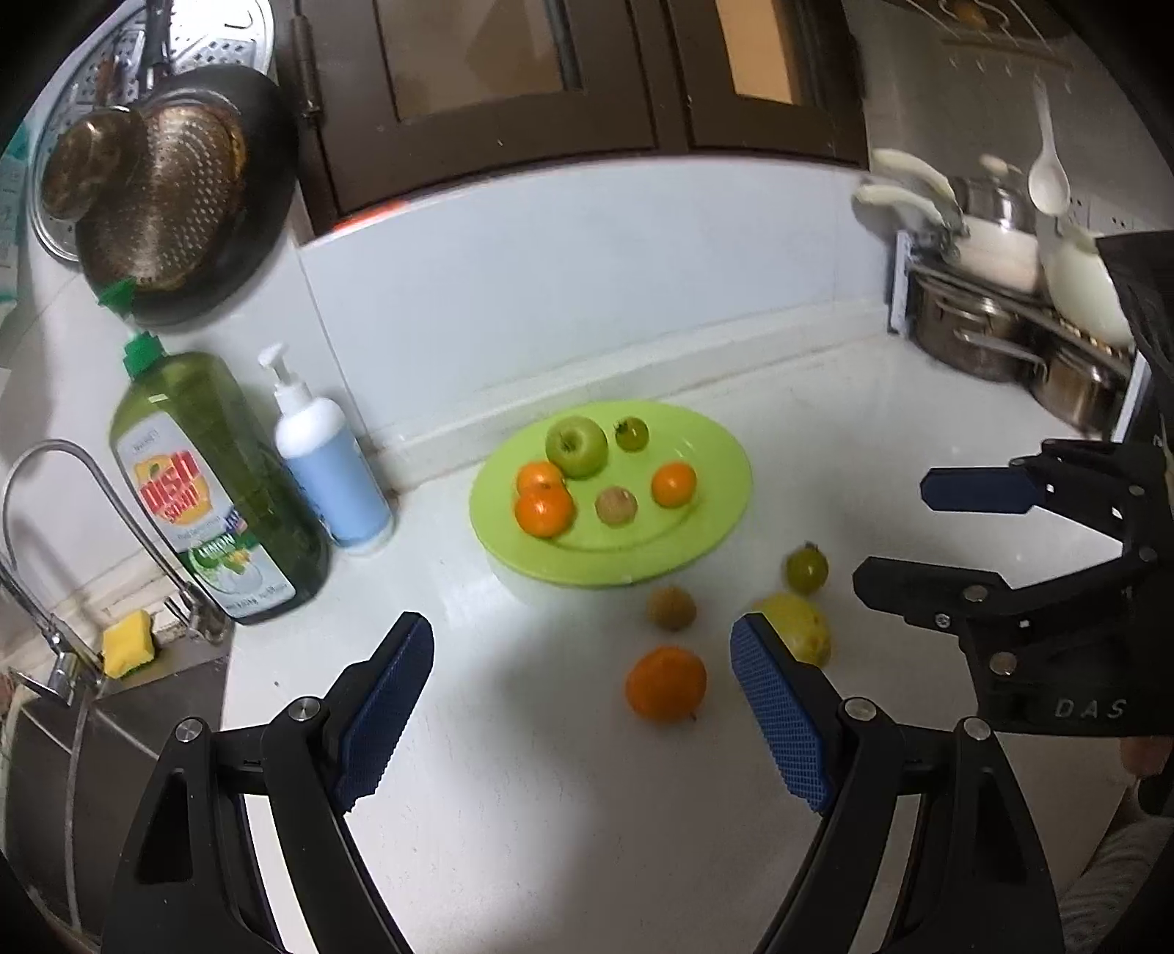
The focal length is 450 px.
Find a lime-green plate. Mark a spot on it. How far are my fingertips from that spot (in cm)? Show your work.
Where the fingertips would meet: pixel (580, 616), depth ≈ 13.1 cm
Lime-green plate: pixel (593, 555), depth ≈ 29.9 cm
Forward = object depth - fingertip depth = 29.9 - 13.1 = 16.8 cm
Right of the fingertips ≈ 0.8 cm
Down from the fingertips ≈ 0.3 cm
Distance = sqrt(forward^2 + right^2 + down^2) = sqrt(16.8^2 + 0.8^2 + 0.3^2) = 16.8 cm
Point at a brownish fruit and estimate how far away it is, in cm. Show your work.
Position in the image: (670, 607)
Opposite edges: (646, 608), (696, 608)
Apparent size = 696 - 646 = 50 px
Physical size ≈ 2.9 cm
Depth = focal length * physical size / apparent size = 450 * 2.9 / 50 = 26.1 cm
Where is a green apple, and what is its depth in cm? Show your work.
Position in the image: (577, 442)
Opposite edges: (555, 423), (600, 469)
Apparent size = sqrt((600 - 555)^2 + (469 - 423)^2) = 64 px
Physical size ≈ 5.1 cm
Depth = focal length * physical size / apparent size = 450 * 5.1 / 64 = 35.9 cm
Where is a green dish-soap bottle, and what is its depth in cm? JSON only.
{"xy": [197, 461], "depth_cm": 21.7}
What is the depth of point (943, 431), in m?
0.35
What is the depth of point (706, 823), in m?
0.17
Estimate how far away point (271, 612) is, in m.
0.30
